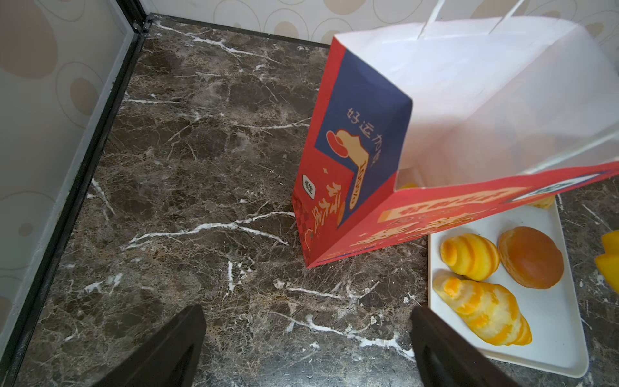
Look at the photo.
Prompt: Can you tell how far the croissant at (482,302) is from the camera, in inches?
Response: It's roughly 12.5 inches from the lens.

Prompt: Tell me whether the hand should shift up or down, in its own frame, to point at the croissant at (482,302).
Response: Go down.

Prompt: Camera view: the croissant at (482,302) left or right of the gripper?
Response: Pretty sure it's right.

